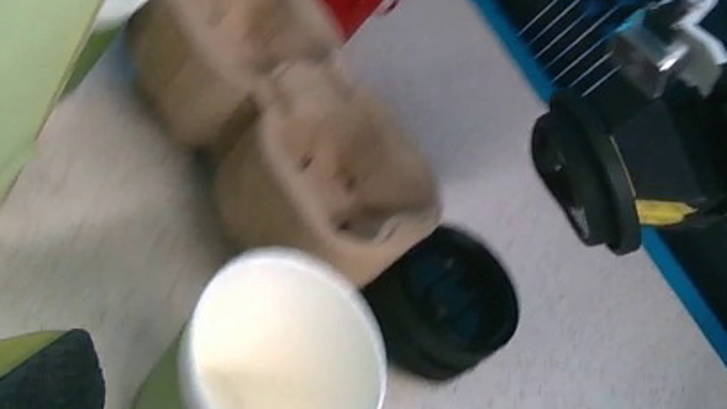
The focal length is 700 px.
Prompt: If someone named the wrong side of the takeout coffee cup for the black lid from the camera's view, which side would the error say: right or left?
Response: left

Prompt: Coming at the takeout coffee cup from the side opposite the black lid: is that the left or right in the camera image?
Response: left

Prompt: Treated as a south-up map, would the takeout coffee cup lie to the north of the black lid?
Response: yes

